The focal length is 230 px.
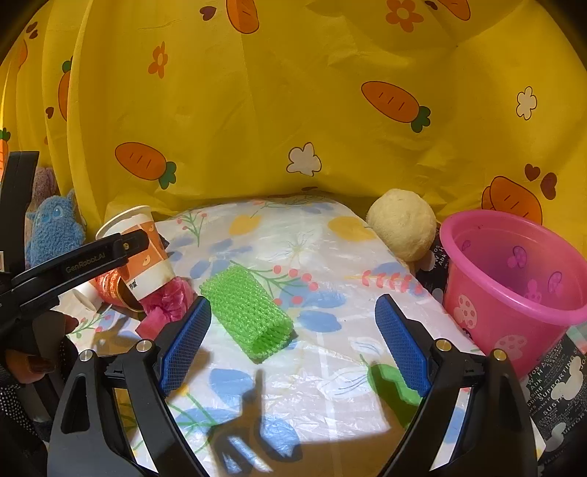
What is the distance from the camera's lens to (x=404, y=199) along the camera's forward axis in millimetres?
369

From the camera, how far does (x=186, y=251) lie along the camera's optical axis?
0.358 m

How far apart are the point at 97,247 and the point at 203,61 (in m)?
0.335

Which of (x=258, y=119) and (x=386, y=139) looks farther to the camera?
(x=386, y=139)

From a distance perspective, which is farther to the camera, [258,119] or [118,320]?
[258,119]

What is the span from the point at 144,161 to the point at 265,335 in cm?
45.8

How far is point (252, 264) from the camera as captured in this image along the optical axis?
0.994ft

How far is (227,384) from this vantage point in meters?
0.158

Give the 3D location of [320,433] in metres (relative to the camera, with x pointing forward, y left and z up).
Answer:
(0.117, -0.020, -0.138)

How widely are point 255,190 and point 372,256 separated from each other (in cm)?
25.5

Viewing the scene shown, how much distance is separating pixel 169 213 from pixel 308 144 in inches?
13.37

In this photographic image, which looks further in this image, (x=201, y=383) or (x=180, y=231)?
(x=180, y=231)

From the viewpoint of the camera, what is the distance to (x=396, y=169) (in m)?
0.460

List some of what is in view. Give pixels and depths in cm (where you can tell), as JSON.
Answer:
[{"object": "pink bucket", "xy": [514, 286]}, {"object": "flowered table cover", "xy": [301, 250], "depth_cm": 31.3}, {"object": "cream ball", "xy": [402, 224], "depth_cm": 35.5}, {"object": "green net", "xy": [250, 312]}]

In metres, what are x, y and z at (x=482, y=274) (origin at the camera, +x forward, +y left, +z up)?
(0.131, -0.151, -0.027)

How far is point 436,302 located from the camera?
0.677 feet

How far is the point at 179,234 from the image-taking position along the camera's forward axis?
15.60 inches

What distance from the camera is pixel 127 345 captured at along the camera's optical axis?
18.8cm
